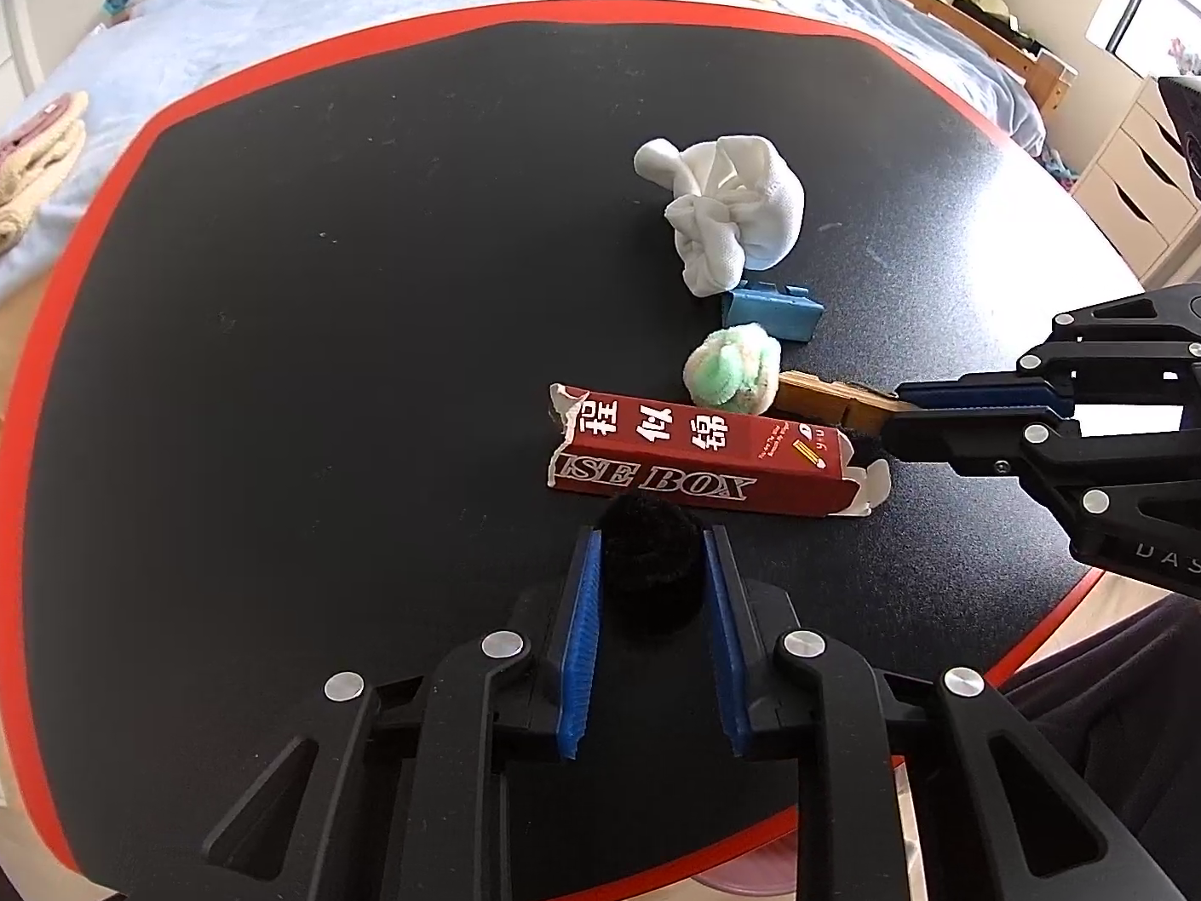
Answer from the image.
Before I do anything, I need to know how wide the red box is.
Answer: 2.5 centimetres, roughly.
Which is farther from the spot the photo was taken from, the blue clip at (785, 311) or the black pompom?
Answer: Looks like the blue clip.
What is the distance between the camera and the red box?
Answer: 12.9 centimetres, roughly.
